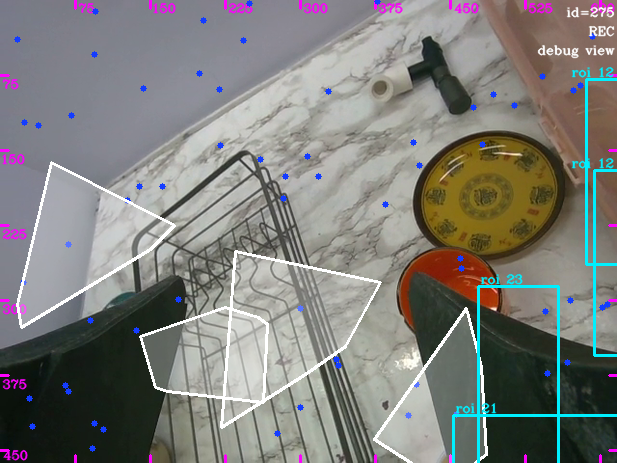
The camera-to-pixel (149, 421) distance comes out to 0.113m.
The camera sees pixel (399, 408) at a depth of 0.397m.
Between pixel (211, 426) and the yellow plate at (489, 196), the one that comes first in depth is the yellow plate at (489, 196).
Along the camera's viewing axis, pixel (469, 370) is 0.091m out.
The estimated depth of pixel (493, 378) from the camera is 0.079m.
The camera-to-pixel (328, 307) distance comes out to 0.483m.
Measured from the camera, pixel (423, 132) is 0.492m away.
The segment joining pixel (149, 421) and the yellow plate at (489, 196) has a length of 0.401m.
